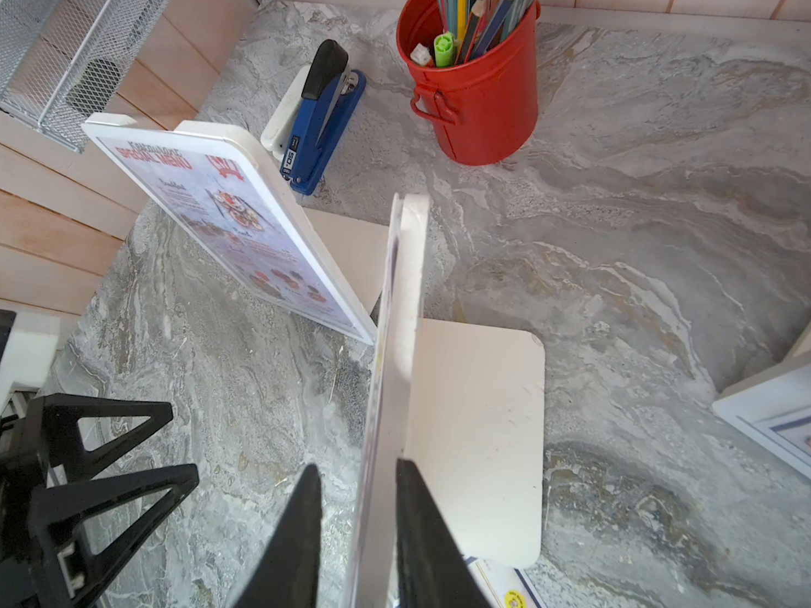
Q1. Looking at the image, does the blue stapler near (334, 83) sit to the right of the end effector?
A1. No

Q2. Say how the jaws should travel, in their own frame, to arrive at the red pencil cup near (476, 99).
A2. Right: 8.1cm, up: 7.5cm, forward: 23.2cm

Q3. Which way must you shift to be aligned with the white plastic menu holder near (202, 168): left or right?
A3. Left

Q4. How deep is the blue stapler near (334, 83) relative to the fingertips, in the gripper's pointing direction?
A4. 39.3cm

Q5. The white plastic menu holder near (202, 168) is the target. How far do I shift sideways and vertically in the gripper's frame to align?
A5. Left: 9.0cm, up: 4.6cm

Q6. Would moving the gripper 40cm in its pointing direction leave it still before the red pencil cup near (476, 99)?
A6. No

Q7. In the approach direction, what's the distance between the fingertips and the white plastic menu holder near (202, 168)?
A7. 14.4cm

